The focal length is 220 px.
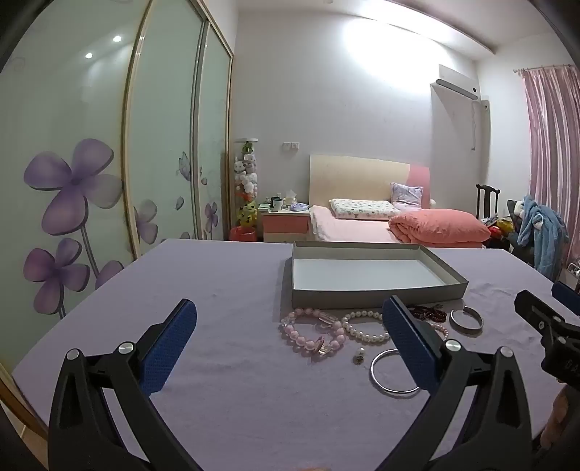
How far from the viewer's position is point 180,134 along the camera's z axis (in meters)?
1.217

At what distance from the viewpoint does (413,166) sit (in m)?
2.199

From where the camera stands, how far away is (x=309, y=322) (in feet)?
0.953

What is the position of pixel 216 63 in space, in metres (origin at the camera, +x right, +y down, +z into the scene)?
(-0.665, -1.573, 1.510)

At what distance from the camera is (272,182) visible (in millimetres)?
2344

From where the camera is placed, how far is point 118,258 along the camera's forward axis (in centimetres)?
69.8

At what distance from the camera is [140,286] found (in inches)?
13.53

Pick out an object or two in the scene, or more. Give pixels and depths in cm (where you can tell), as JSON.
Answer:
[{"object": "thin silver bangle", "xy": [393, 371]}, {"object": "empty grey shallow box", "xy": [373, 294], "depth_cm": 30.4}, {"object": "pearl ring", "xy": [359, 355]}, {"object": "white pearl bracelet", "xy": [364, 326]}, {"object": "big pink bead bracelet", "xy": [312, 335]}, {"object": "silver cuff", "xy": [467, 320], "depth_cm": 25.6}]

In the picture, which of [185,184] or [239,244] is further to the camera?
[185,184]

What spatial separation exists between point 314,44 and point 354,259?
2627mm

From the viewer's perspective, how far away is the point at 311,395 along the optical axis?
17.7 cm

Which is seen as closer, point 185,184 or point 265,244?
point 265,244

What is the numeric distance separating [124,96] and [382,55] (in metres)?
2.707

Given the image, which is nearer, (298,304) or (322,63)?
(298,304)

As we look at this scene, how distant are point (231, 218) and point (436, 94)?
3009 mm

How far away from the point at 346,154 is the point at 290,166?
0.621m

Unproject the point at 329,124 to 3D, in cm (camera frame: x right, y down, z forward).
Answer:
(42.8, -118.4, 215.3)

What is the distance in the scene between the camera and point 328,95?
6.746ft
